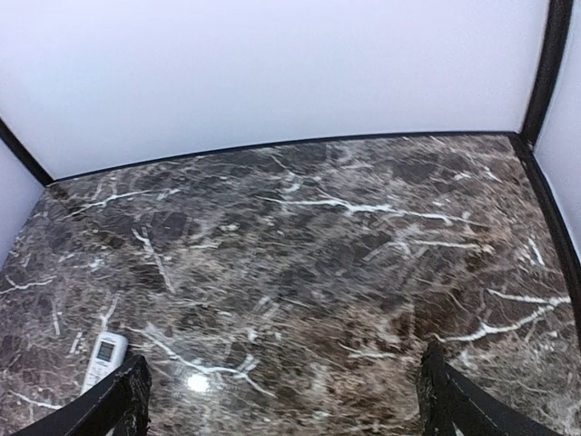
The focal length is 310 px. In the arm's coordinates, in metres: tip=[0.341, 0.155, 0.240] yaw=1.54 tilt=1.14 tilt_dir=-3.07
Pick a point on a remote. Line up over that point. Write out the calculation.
Remote: at (107, 354)
Where the gripper would land: (333, 411)
Offset right in the image ~ -0.285 m
Offset up in the image ~ 0.056 m
Image right, in the arm's axes = (cos(yaw), sin(yaw)) = (cos(1.54), sin(1.54)) = (0.031, 1.000)
Image up, in the arm's axes = (-sin(yaw), cos(yaw)) = (-1.000, 0.031)
Move = offset right * image right + offset up * image up = -0.285 * (0.031, 1.000) + 0.056 * (-1.000, 0.031) = (-0.065, -0.283) m
Target = tip + move = (0.341, 0.155) + (-0.065, -0.283) = (0.276, -0.128) m
Length of the move = sqrt((-0.065)**2 + (-0.283)**2) = 0.290 m
Lined up already (within 0.02 m)? 0.290 >= 0.02, so no
